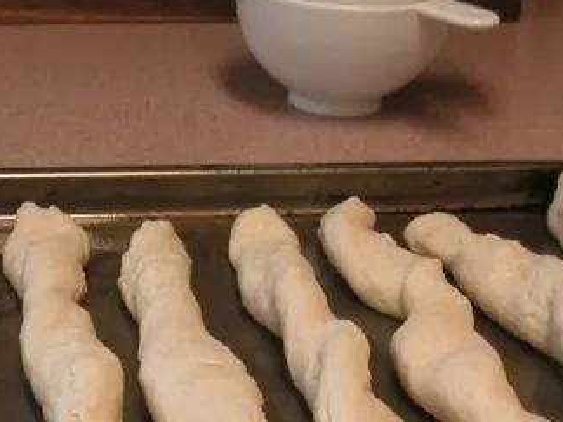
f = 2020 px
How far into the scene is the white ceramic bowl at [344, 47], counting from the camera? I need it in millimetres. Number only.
1203
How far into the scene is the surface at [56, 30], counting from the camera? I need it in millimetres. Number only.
1387
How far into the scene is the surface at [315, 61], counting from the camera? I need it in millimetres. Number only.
1219
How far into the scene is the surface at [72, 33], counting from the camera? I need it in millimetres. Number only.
1385
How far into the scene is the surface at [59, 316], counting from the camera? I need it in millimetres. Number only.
981
